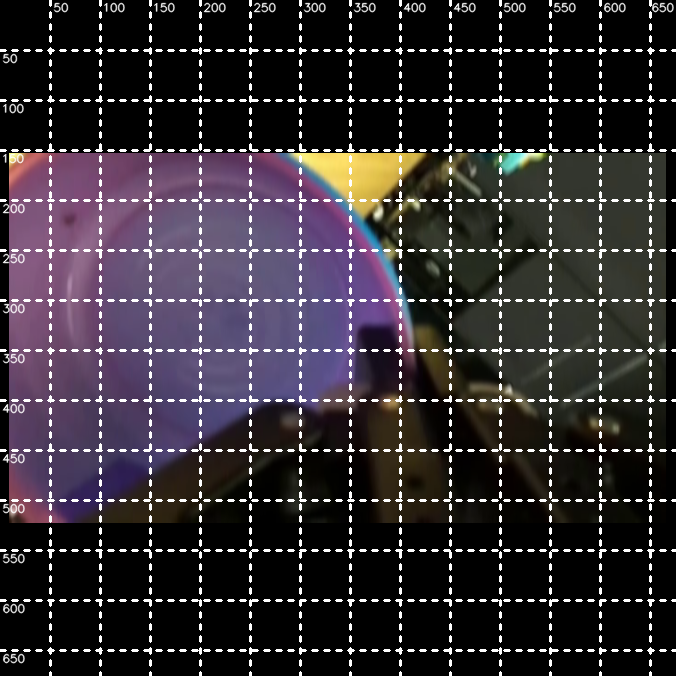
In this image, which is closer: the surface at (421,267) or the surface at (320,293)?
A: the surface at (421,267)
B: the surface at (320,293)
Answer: B
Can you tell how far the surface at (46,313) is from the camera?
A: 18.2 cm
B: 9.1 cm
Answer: A
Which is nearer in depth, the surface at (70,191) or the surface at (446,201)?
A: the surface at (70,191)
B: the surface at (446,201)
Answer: A
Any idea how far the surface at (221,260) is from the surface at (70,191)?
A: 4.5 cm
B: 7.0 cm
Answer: A
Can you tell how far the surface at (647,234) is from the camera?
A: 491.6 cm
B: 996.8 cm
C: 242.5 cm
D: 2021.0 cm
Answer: A
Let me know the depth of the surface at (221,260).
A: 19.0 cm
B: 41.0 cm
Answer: A
